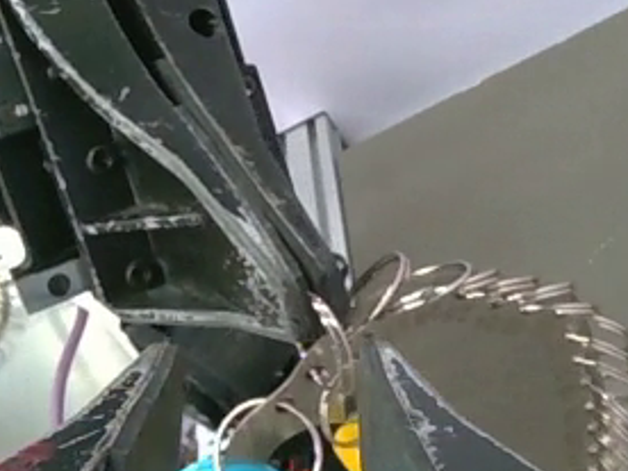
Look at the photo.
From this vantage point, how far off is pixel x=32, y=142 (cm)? 22.5
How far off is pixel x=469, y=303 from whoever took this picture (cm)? 17.2
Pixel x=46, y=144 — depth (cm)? 21.3
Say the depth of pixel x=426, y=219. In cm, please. 63.4
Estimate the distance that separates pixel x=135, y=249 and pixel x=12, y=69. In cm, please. 5.2
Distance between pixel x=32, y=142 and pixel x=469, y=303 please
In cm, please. 12.0
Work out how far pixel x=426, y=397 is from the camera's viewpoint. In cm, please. 11.9
